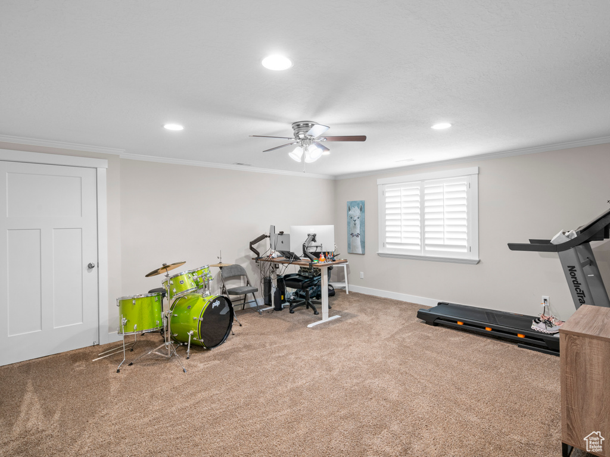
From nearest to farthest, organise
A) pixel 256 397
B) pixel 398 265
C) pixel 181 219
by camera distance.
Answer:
pixel 256 397, pixel 181 219, pixel 398 265

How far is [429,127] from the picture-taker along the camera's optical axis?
125 inches

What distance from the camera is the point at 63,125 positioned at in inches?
117

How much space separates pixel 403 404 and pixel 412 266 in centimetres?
328

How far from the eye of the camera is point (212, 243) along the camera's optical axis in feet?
16.5

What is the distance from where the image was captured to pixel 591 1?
1.33 metres

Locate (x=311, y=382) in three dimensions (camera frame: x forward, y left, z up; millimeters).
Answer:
(2852, -56, -1379)

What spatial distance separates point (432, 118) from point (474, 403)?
240 cm

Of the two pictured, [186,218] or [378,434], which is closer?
[378,434]

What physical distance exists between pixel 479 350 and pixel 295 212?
372cm

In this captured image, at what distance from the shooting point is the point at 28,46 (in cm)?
162

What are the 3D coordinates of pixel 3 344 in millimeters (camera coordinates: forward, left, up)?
(3320, 3127, -1209)

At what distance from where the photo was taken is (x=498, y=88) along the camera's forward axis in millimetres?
2232

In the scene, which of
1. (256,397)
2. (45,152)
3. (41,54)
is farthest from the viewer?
(45,152)

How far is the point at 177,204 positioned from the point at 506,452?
14.6ft

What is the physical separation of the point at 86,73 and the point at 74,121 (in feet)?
3.86

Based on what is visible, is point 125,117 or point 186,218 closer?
point 125,117

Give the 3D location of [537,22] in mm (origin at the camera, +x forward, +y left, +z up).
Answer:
(1479, -1073, 954)

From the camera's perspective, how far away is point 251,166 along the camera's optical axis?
5.27 m

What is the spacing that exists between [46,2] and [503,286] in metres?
5.29

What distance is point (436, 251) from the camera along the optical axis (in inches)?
205

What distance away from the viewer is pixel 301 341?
3846 mm

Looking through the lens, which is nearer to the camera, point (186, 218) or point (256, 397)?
point (256, 397)
